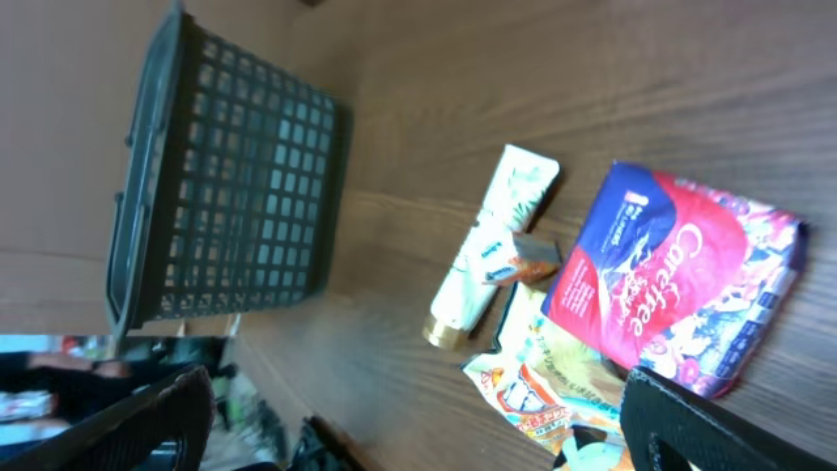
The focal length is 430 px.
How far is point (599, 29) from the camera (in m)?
0.389
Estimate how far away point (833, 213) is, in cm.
25.5
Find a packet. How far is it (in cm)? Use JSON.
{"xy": [684, 262], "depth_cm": 25.9}
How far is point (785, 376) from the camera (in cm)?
26.2
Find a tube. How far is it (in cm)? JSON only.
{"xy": [527, 170], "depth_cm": 39.8}
